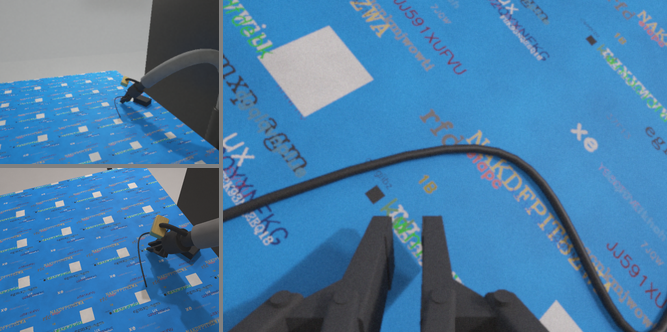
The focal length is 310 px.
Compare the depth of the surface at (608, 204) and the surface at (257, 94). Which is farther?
the surface at (608, 204)
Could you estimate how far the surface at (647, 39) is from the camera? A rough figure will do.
232 mm
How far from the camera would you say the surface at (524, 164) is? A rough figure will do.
162 mm
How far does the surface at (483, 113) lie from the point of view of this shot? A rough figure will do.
172 mm
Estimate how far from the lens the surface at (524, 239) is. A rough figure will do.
152 mm
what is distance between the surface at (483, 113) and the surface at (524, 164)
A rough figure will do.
35 mm
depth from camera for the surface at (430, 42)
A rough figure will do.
178 mm
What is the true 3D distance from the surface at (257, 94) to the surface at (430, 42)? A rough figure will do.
94 mm
